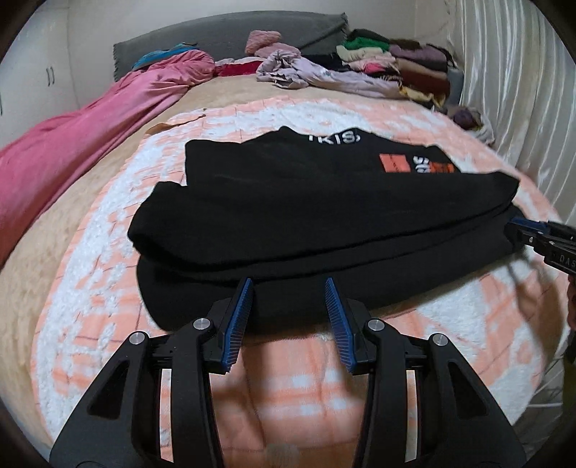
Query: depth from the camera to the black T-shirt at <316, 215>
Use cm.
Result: 15.2cm
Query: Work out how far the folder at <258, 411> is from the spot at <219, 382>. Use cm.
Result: no folder in view
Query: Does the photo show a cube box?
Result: no
